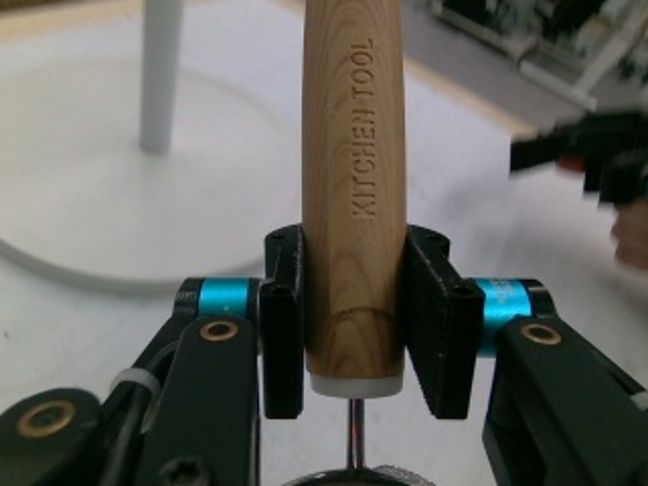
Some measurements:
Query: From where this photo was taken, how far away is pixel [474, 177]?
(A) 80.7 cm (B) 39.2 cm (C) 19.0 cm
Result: B
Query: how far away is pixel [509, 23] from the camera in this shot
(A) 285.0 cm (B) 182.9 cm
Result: A
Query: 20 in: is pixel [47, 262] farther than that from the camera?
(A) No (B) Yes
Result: A
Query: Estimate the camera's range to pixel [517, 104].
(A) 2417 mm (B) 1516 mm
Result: A
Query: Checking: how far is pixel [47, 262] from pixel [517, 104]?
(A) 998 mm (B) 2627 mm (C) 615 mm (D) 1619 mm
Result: B
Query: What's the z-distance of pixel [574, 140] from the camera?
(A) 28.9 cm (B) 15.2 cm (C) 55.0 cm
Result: A
